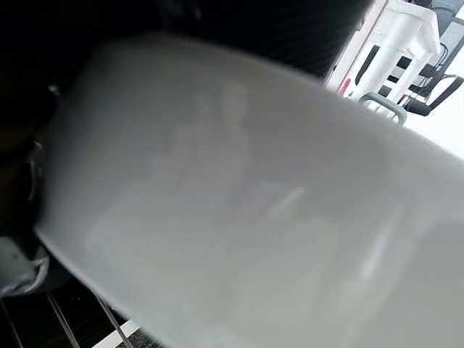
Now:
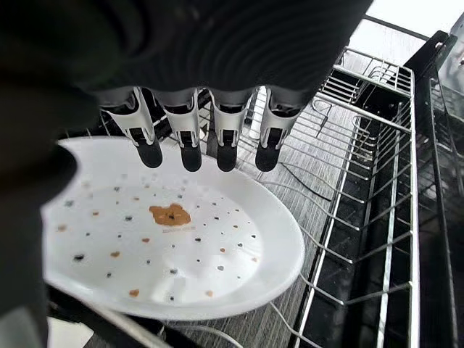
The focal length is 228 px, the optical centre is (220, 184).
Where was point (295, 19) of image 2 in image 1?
on the gripper
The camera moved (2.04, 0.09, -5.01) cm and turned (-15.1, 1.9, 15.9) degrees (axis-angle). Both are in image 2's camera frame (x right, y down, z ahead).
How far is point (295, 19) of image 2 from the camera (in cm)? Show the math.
In image 1: it moves with the camera, so can't triangulate
Depth ~ 5.5 cm
